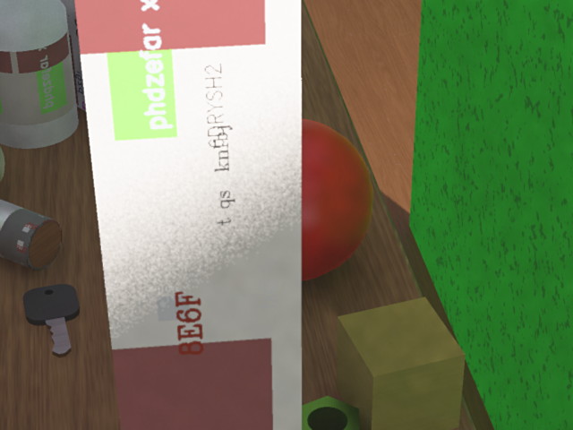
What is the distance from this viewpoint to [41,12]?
2.302 feet

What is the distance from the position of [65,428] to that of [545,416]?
82.8 cm

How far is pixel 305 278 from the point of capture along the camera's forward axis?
0.615m

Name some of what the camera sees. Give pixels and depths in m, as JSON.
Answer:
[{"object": "block", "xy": [400, 367], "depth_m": 0.524}]

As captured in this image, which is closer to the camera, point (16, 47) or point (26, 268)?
point (26, 268)

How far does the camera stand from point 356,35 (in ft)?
7.499

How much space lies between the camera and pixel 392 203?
1860 millimetres

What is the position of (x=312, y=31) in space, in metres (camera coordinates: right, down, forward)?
(0.016, -0.117, 0.851)

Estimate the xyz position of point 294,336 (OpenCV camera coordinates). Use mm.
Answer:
(2, 33, 360)

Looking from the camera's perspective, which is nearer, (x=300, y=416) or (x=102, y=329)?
(x=300, y=416)

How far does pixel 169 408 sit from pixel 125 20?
12.0cm

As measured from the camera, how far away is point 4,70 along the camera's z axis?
2.328 ft

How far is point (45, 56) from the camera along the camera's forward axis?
71.0cm

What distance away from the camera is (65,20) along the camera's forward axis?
0.719m

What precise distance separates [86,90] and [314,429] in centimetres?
27.1

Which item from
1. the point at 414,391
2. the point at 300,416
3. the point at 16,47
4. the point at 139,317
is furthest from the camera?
the point at 16,47

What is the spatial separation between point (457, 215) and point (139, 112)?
126.5cm

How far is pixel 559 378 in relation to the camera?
124.7cm
